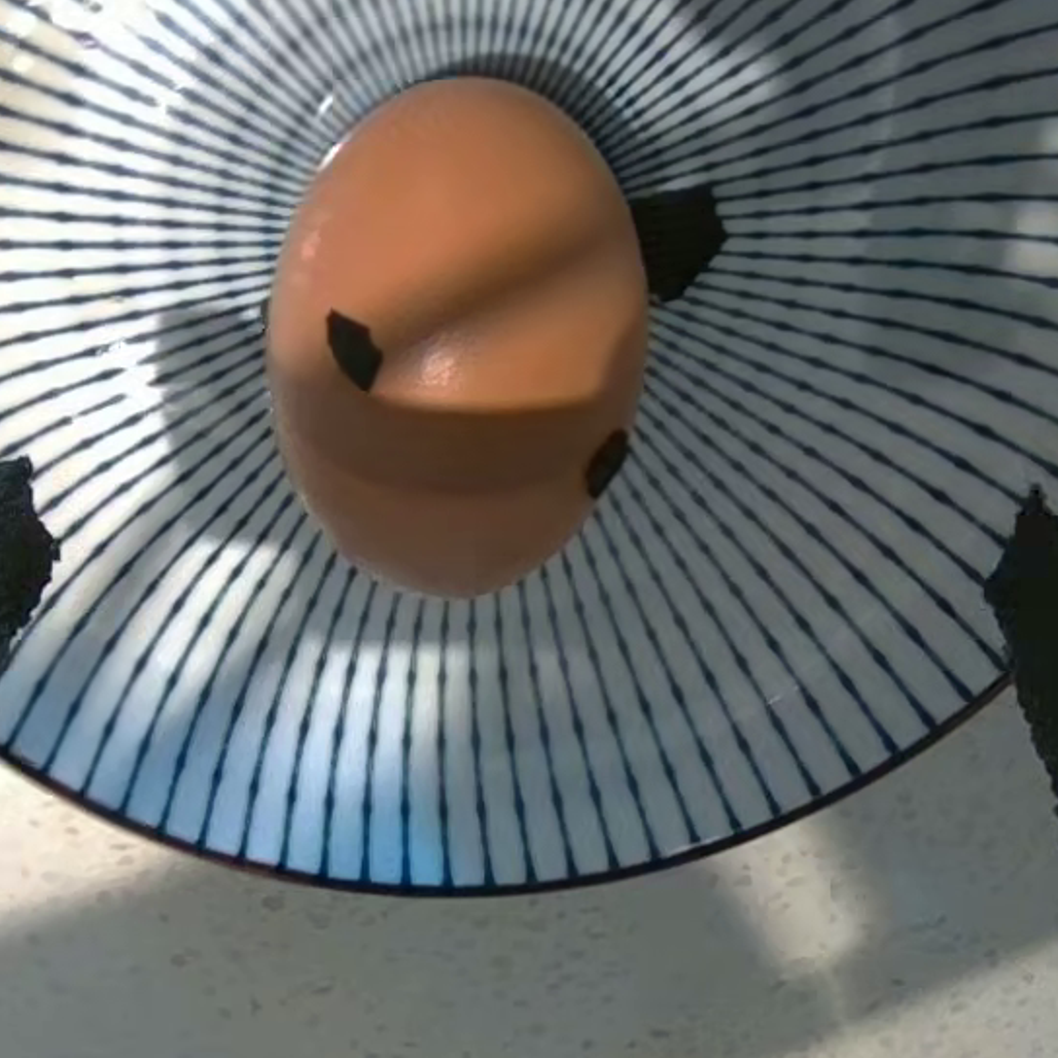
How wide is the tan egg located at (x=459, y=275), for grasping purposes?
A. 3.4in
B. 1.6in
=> B
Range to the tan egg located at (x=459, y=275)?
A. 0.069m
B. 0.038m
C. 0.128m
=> C
